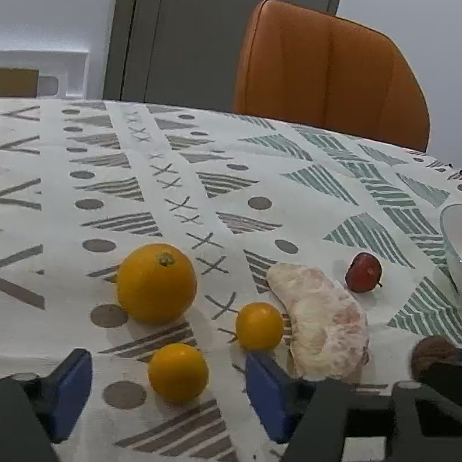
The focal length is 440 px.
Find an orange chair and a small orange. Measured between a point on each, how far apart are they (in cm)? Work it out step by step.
Orange chair: at (330, 73), depth ~ 76.4 cm
Small orange: at (177, 372), depth ~ 16.8 cm
Difference in the image plane ~ 51.1 cm
Depth difference = 76.4 - 16.8 = 59.6 cm
Straight-line distance = sqrt(difference in the image plane**2 + depth difference**2) = sqrt(51.1**2 + 59.6**2) = 78.5 cm
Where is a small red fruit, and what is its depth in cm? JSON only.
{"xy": [364, 272], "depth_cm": 25.2}
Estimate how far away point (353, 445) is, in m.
0.168
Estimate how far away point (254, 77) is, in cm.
64.5
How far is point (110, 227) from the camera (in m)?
0.259
